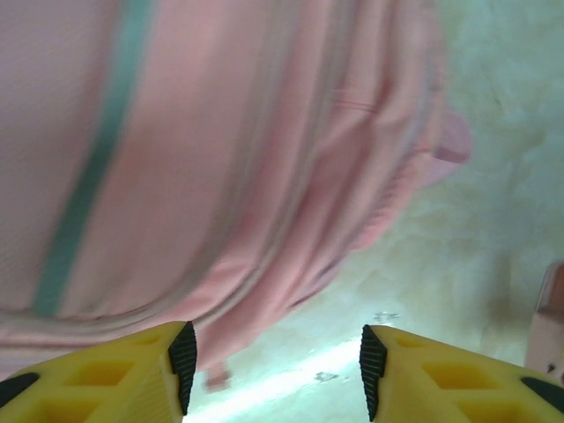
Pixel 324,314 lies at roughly 0.213 metres from the camera.
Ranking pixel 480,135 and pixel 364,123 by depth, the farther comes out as pixel 480,135.
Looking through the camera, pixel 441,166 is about 0.226 metres away.
